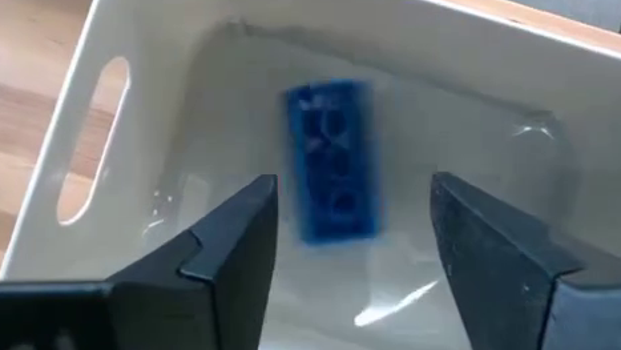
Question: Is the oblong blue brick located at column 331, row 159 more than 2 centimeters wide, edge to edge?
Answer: yes

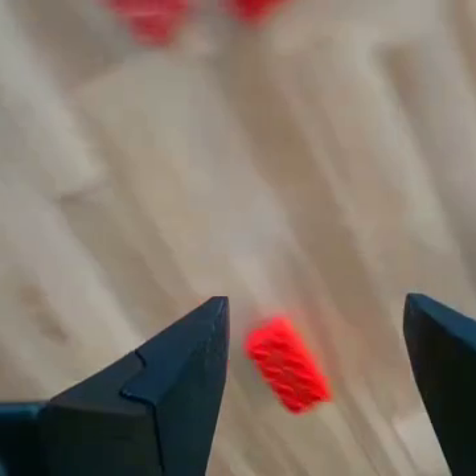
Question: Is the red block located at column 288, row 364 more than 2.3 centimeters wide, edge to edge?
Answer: yes

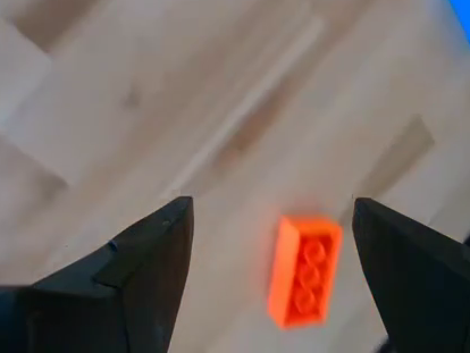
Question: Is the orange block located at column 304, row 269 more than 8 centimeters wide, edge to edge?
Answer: no

